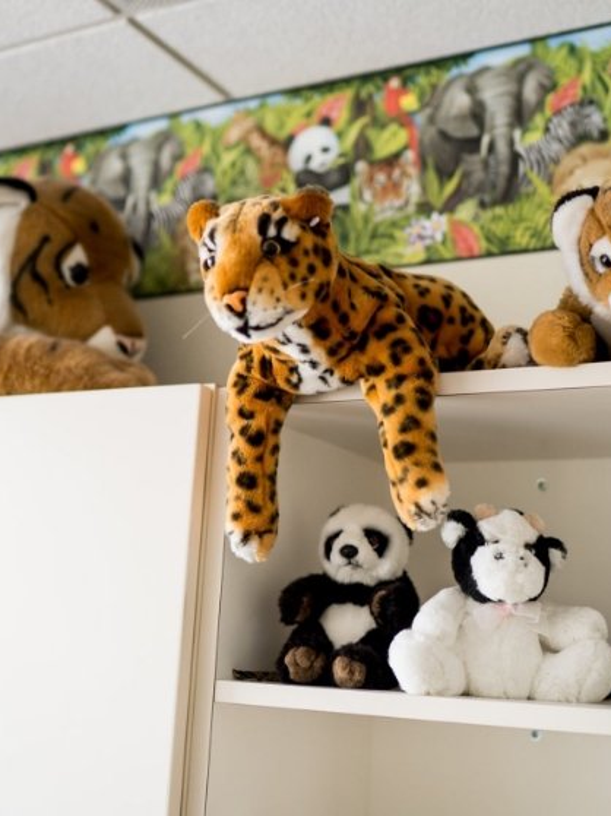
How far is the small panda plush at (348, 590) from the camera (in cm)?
112.3
